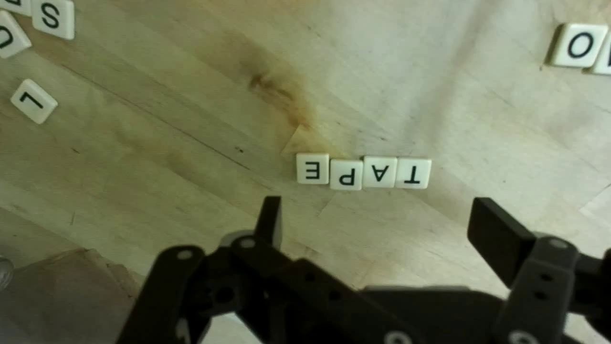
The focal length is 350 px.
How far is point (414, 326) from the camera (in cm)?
8.2
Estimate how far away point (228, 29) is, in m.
0.175
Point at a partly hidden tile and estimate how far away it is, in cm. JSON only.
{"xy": [412, 167], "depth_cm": 19.9}
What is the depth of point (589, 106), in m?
0.179
